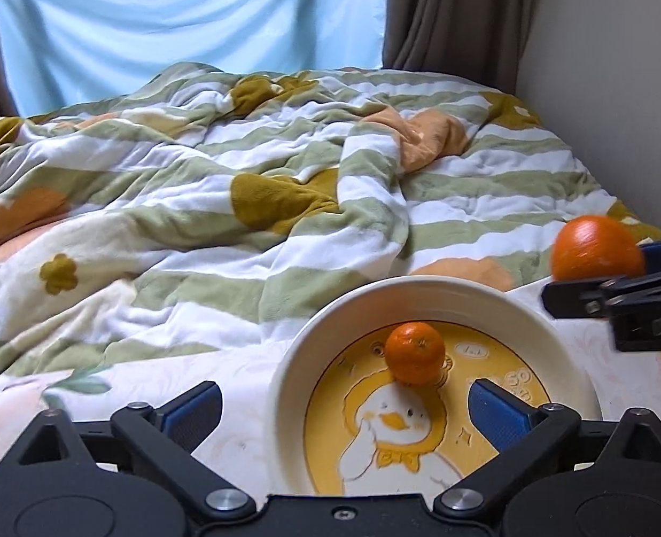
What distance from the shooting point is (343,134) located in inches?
29.24

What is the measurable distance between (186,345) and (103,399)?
0.21 metres

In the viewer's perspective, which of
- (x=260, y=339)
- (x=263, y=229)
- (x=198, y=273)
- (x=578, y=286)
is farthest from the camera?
(x=263, y=229)

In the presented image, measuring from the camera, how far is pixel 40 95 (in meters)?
1.02

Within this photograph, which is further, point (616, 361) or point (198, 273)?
point (198, 273)

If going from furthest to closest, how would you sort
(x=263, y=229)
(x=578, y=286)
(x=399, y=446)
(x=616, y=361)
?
(x=263, y=229), (x=616, y=361), (x=399, y=446), (x=578, y=286)

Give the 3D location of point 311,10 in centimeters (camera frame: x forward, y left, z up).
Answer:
(110.4, 6.9, 84.2)

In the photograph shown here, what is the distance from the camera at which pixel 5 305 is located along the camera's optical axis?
0.45 meters

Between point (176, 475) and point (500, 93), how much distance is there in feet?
3.90

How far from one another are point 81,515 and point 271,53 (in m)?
1.37

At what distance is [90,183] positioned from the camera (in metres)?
0.63

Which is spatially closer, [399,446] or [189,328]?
[399,446]

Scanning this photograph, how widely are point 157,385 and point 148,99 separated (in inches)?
34.72

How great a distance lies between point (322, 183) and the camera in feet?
2.21

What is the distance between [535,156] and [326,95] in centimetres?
49.1

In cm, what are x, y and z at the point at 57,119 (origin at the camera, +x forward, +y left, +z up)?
(83.3, 73.1, 41.0)

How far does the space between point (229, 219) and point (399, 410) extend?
0.43 meters

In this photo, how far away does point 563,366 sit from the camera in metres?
0.22

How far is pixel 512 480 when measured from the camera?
6.1cm

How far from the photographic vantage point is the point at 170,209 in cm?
57.7

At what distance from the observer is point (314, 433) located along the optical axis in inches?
8.32

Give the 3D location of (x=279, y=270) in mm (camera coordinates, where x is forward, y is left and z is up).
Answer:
(501, 65, -3)

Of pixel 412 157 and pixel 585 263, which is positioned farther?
pixel 412 157
